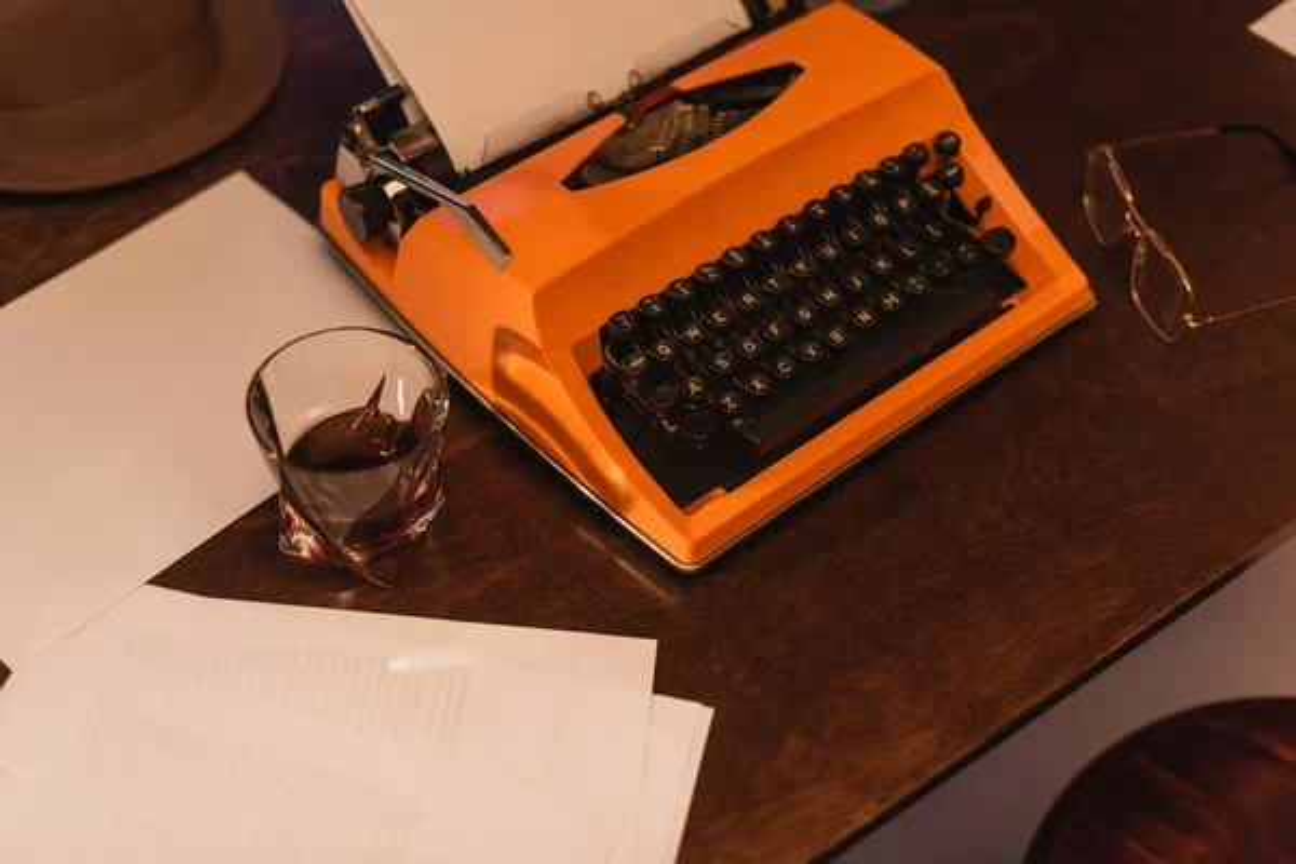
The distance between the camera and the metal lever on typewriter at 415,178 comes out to 92 centimeters.
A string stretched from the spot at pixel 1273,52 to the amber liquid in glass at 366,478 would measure 62 centimeters.
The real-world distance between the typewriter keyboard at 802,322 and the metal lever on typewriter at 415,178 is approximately 21 centimeters.
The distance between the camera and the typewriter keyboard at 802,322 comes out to 94 centimeters.
